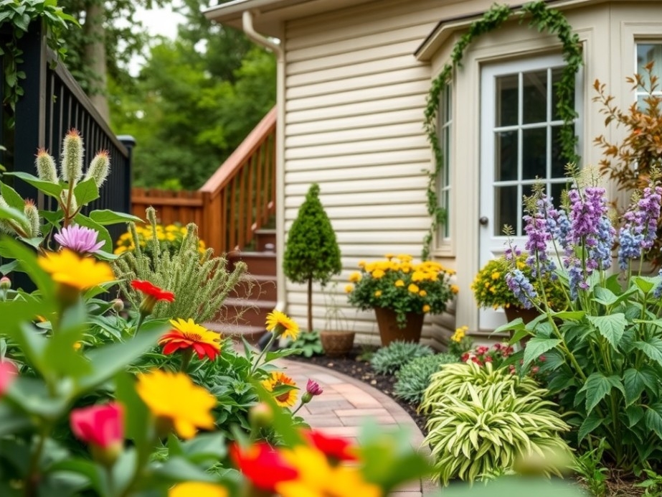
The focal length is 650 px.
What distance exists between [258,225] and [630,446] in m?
5.20

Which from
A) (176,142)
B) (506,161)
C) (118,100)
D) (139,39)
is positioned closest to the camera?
(506,161)

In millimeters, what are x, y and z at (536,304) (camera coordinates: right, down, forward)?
(959, 260, 3003)

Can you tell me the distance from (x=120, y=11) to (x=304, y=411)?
7840 mm

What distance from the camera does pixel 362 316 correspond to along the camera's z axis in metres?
5.71

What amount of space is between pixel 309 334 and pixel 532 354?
10.0 ft

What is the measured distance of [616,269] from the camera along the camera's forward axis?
4.23 metres

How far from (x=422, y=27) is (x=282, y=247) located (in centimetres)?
234

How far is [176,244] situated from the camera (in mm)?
5252

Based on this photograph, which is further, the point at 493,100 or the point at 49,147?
the point at 493,100

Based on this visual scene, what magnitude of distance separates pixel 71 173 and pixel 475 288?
3.01 meters

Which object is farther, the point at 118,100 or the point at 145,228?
the point at 118,100

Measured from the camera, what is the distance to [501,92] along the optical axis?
4.68 metres

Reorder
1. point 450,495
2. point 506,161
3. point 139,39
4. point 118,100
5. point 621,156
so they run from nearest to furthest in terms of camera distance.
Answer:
point 450,495 → point 621,156 → point 506,161 → point 139,39 → point 118,100

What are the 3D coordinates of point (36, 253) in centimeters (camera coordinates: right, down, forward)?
(-87, 1, 197)

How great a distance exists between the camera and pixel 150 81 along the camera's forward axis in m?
15.5

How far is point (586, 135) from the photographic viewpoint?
4.31 metres

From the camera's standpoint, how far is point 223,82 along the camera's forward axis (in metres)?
16.6

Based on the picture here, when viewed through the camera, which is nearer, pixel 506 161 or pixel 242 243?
pixel 506 161

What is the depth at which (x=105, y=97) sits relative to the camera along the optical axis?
8.38 metres

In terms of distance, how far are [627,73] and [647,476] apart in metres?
2.79

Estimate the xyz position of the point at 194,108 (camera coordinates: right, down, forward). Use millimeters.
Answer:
(-3328, -3416, 16103)

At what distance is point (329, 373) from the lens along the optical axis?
14.6 ft
